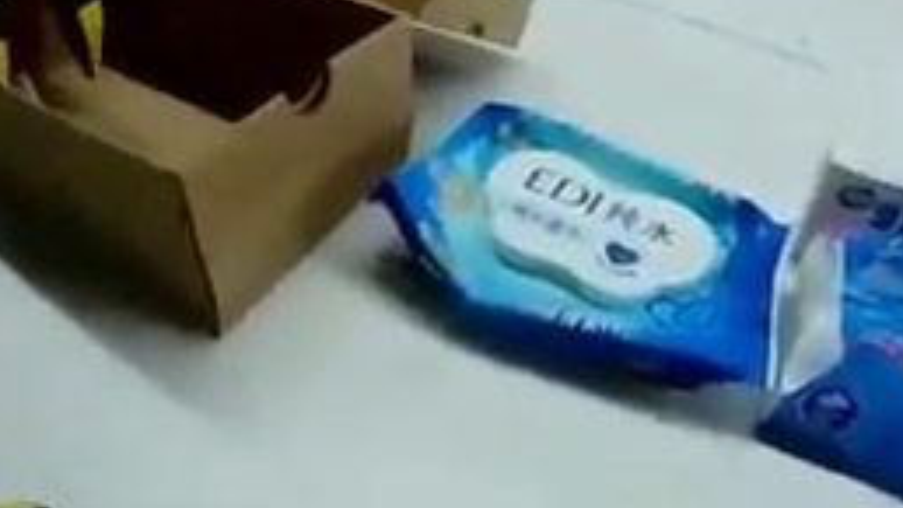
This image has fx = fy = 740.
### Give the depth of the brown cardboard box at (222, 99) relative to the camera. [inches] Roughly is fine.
It's 17 inches away.

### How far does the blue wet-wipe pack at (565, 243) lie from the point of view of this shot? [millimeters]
Looks like 319 millimeters.

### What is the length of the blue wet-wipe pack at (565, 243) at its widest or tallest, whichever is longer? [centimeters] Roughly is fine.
I'd say 18 centimeters.

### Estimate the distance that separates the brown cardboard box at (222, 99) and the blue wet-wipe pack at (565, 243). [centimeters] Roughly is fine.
About 24 centimeters, straight-line.

